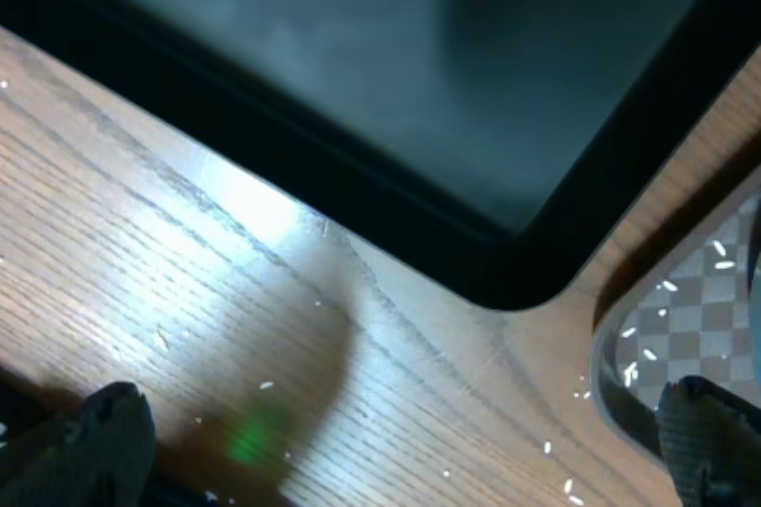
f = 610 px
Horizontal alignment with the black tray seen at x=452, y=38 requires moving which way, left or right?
Right.

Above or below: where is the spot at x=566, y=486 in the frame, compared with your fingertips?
Below.

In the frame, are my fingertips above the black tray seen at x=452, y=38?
No.

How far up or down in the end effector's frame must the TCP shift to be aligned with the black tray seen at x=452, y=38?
Up 29 millimeters.

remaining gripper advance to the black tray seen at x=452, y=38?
148 millimeters.

